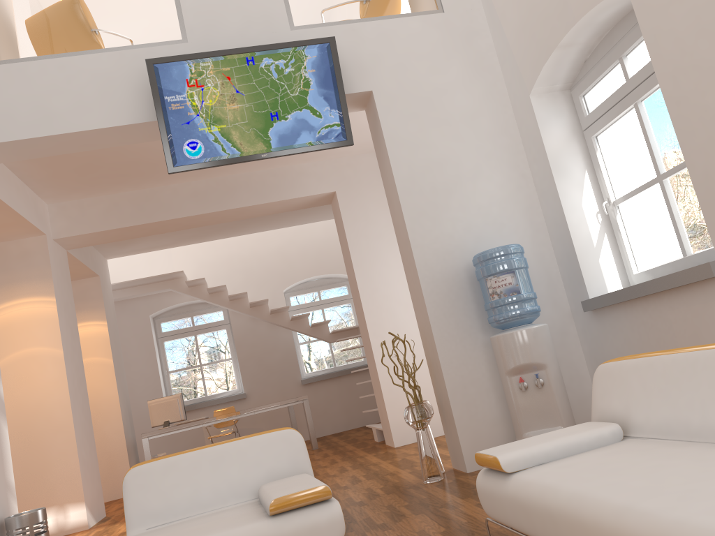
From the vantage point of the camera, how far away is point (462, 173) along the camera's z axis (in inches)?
192

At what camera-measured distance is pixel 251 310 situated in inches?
398

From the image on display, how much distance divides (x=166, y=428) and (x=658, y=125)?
22.8ft

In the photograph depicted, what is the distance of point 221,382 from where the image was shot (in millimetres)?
12467

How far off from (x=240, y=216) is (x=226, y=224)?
65.4 inches

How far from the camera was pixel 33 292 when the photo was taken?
6.35 m

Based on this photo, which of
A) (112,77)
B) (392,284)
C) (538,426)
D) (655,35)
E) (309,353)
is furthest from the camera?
(309,353)

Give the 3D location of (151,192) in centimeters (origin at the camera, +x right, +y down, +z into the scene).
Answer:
(-231, -85, 695)

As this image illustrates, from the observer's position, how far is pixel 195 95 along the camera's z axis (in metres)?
4.48

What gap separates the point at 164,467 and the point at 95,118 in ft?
8.94

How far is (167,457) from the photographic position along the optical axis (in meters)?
3.09

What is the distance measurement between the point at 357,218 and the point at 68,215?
10.5 ft

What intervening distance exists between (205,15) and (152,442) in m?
7.44

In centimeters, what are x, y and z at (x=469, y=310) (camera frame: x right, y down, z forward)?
(84, 32, 466)

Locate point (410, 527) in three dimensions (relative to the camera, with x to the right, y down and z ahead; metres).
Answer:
(0.28, 1.38, 3.29)

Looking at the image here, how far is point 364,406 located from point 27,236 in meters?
6.21

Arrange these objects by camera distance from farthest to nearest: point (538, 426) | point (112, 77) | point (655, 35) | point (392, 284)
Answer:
point (392, 284)
point (112, 77)
point (538, 426)
point (655, 35)

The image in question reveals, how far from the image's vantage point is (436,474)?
4363mm

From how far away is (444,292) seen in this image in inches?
183

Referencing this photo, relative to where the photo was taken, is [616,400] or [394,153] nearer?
[616,400]

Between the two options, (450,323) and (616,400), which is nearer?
(616,400)

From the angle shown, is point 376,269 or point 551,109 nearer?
point 551,109

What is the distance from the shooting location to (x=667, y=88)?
3.35 m
